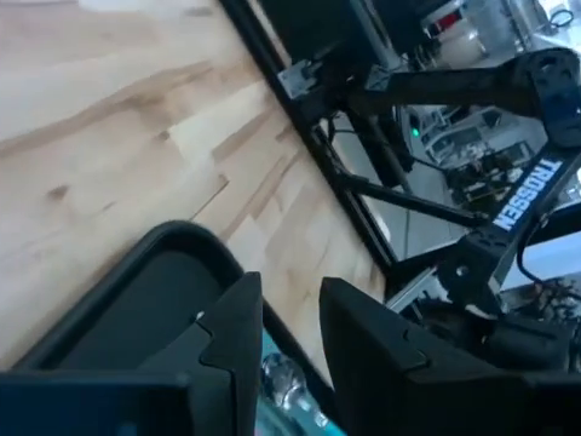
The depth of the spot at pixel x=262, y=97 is 63.6cm.
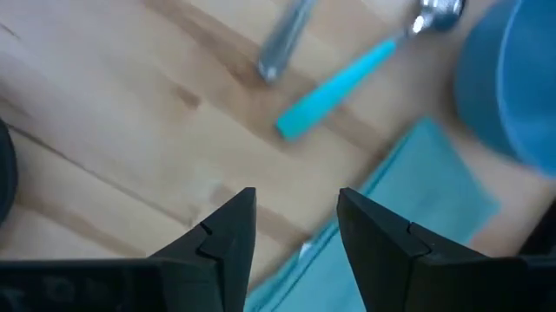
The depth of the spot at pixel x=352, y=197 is 9.7cm.
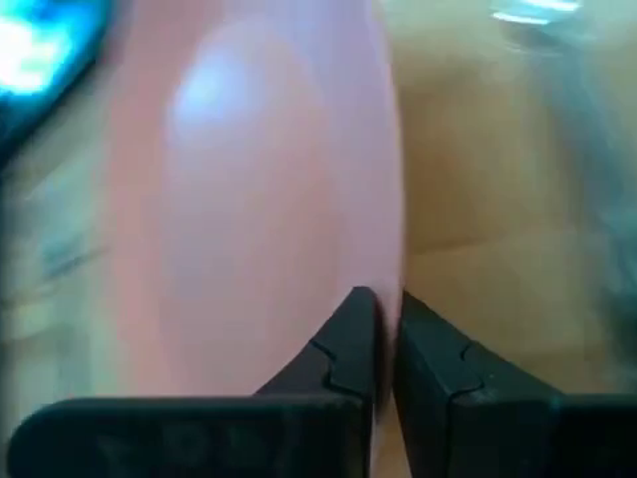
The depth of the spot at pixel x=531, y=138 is 12.6cm.
